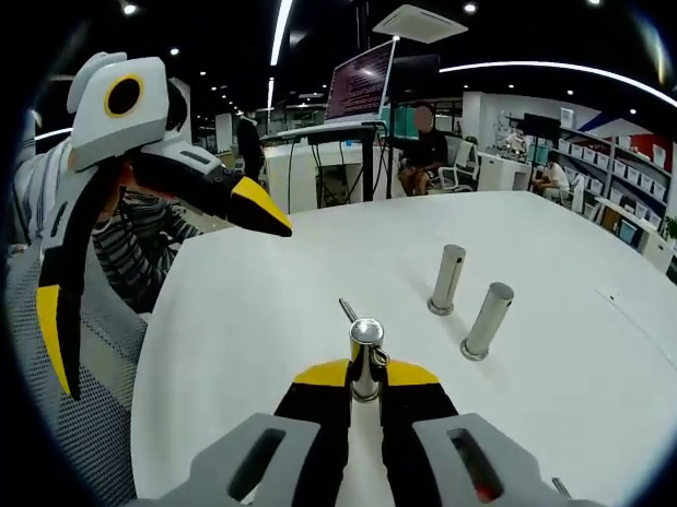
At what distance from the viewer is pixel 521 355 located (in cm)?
13.7

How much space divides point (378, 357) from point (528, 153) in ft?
13.60

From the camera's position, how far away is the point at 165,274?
1.847 ft

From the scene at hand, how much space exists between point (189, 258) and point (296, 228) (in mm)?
186

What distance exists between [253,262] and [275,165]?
1652 mm

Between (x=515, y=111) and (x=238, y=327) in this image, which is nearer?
(x=238, y=327)

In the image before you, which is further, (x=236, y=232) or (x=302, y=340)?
(x=236, y=232)

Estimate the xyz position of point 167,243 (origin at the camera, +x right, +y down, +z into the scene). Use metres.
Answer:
(-0.604, -0.040, 0.658)

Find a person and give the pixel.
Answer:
[427, 144]

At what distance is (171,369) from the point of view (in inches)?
5.64

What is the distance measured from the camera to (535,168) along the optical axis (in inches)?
100.09

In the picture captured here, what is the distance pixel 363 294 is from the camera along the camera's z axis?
22.9cm

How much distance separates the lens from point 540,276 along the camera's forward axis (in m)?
0.23

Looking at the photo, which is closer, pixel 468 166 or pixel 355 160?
pixel 355 160

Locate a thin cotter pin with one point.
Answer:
[349,310]

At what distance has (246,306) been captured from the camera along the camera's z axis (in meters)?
0.22

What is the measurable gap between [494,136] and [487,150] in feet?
1.58

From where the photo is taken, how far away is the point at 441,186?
6.696ft

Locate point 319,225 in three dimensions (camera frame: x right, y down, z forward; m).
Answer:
(-0.031, -0.047, 0.389)
